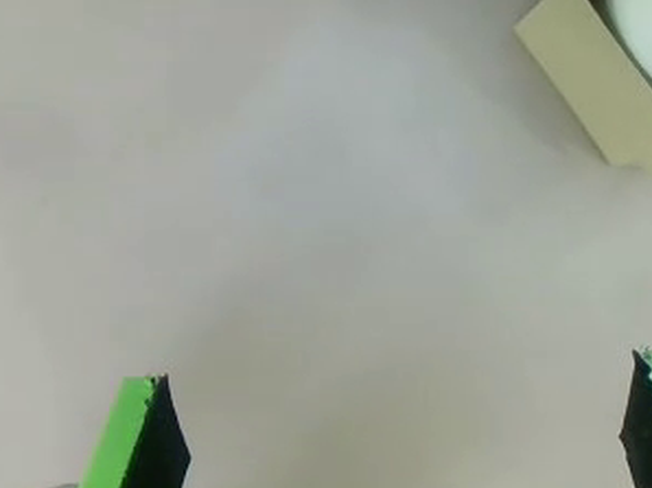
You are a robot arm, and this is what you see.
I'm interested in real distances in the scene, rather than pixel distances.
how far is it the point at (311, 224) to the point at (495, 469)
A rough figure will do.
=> 15 cm.
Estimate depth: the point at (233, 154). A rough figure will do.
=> 36 cm.
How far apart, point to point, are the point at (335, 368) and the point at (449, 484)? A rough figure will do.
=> 8 cm.
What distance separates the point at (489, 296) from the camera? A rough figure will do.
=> 36 cm.
